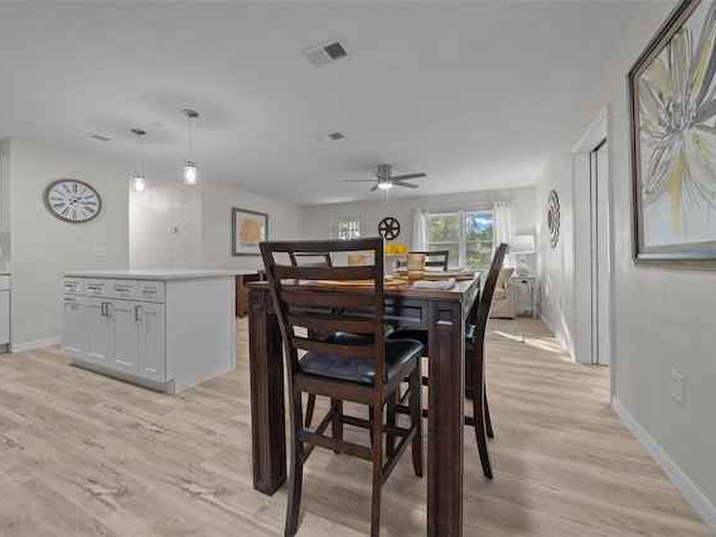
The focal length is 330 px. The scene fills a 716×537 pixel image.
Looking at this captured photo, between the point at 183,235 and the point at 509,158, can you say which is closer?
the point at 509,158

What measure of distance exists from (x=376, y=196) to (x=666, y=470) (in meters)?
6.05

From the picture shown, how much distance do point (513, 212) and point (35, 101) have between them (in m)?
6.58

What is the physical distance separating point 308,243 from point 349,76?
197cm

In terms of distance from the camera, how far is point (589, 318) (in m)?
2.97

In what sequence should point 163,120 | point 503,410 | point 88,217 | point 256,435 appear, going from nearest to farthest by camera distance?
point 256,435 < point 503,410 < point 163,120 < point 88,217

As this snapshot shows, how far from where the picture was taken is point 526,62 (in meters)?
2.29

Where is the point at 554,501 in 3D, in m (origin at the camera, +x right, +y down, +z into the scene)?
(0.80, 0.95, 1.35)

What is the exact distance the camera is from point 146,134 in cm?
348

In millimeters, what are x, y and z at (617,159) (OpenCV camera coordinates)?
(1646, -691, 2088)

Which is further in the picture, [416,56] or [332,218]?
[332,218]

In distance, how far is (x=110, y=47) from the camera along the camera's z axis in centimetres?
208

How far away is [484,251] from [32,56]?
21.2ft

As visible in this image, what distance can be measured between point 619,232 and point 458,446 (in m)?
1.82

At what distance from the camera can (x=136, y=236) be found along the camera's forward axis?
6287 millimetres

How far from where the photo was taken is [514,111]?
9.95 feet

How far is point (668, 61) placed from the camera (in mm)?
1457

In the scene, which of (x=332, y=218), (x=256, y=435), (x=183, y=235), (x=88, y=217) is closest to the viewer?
(x=256, y=435)

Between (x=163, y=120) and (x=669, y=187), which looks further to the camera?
(x=163, y=120)

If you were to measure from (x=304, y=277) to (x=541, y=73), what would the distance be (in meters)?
2.54

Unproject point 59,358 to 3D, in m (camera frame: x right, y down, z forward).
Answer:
(-2.98, 0.90, 3.30)

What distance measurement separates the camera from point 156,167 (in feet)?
15.4

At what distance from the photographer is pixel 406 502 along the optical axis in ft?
4.43
